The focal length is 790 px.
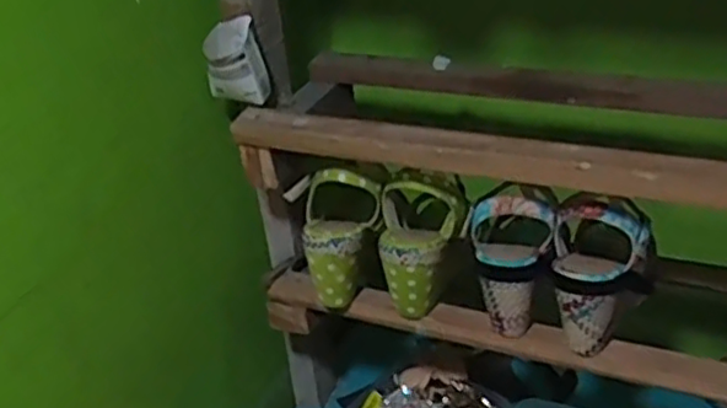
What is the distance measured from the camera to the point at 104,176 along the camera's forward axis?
72.9cm

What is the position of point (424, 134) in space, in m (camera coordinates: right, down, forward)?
(0.054, -0.061, 0.701)

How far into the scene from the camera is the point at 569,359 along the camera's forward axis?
73.8 cm

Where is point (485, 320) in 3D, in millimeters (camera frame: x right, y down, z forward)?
(120, 114, 775)

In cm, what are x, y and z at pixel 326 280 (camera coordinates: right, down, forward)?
(-3.7, 7.7, 79.5)

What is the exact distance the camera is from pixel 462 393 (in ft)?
3.124

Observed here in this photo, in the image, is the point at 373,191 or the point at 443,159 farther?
the point at 373,191

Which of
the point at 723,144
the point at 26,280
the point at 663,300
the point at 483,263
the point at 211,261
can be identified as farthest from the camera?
the point at 663,300

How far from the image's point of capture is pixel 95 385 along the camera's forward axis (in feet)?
2.494

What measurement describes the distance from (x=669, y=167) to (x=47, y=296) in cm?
51.9

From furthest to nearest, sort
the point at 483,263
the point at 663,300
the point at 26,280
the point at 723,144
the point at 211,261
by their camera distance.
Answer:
1. the point at 663,300
2. the point at 211,261
3. the point at 723,144
4. the point at 483,263
5. the point at 26,280

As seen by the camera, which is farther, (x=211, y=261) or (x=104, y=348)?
(x=211, y=261)

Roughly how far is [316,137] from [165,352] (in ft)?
0.999

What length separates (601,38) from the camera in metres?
1.018

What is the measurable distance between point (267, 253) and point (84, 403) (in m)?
0.276

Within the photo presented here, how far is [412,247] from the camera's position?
0.737m

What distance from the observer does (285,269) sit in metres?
0.881

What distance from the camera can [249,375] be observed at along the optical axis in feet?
3.221

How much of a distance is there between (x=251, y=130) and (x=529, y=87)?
0.272 m

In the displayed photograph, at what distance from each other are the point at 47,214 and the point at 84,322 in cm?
12.1

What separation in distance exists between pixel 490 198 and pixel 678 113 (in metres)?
0.196

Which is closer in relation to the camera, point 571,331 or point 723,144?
point 571,331

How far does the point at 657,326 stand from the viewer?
1054 mm
